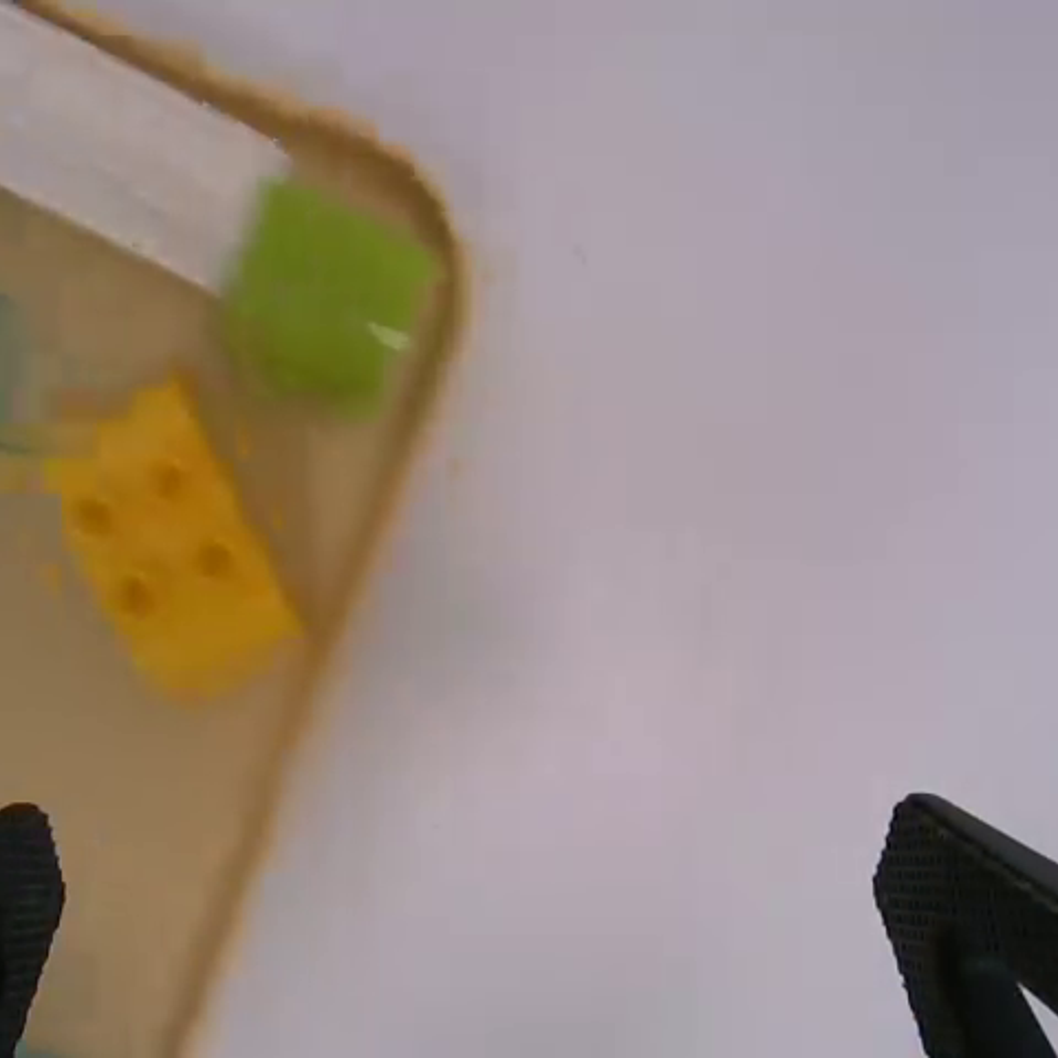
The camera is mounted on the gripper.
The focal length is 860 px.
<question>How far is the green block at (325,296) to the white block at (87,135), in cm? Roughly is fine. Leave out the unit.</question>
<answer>6</answer>
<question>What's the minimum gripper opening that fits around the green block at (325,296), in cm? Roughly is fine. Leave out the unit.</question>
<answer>4</answer>
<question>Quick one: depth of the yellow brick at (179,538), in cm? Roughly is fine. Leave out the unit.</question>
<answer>16</answer>
